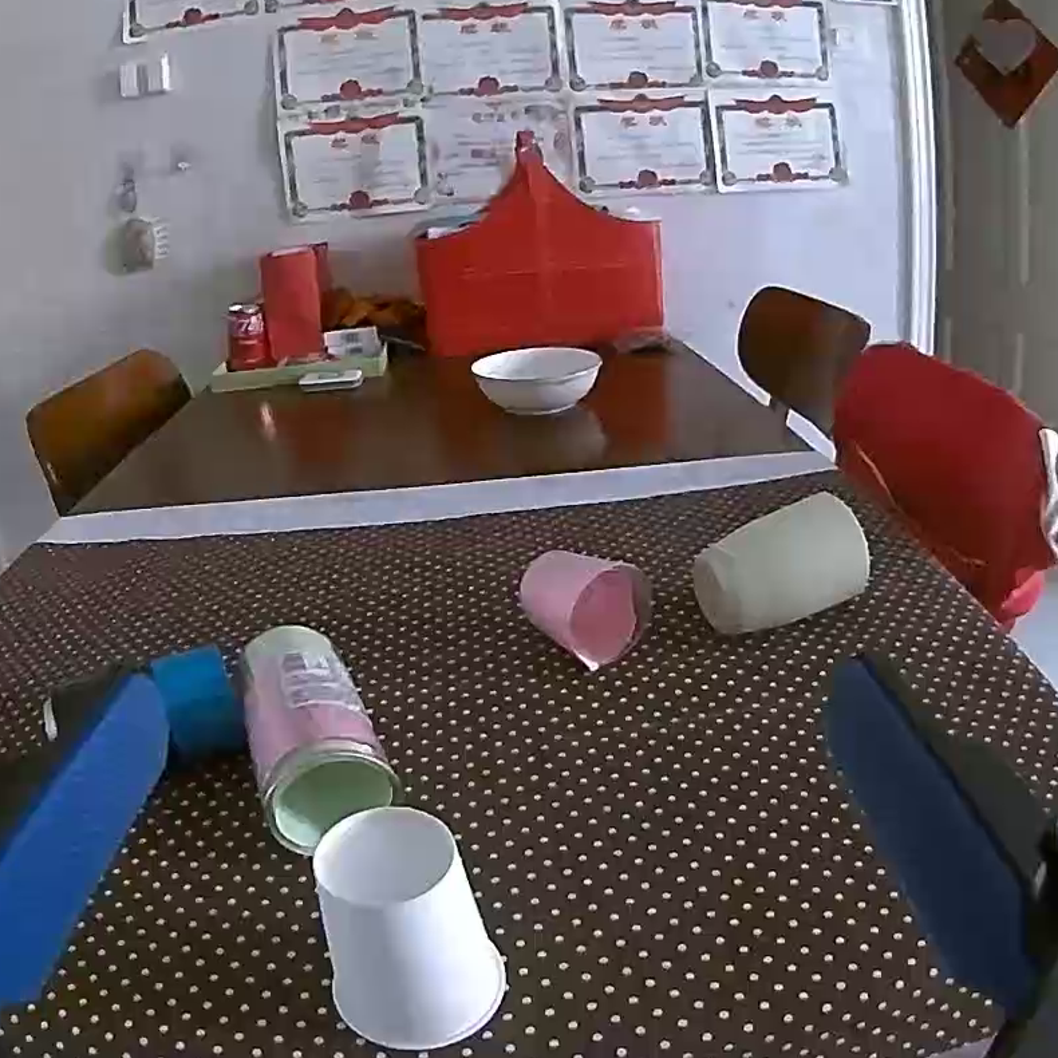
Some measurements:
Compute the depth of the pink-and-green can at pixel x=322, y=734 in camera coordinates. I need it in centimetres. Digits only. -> 38
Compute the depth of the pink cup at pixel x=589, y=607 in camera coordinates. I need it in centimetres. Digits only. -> 52
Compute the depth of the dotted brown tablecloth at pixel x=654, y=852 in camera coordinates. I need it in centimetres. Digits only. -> 36
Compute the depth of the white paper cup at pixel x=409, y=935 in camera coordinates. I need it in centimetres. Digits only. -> 25
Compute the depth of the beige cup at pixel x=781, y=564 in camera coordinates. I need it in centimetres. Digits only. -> 51
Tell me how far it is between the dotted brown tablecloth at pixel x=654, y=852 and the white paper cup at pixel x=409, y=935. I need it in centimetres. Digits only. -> 16
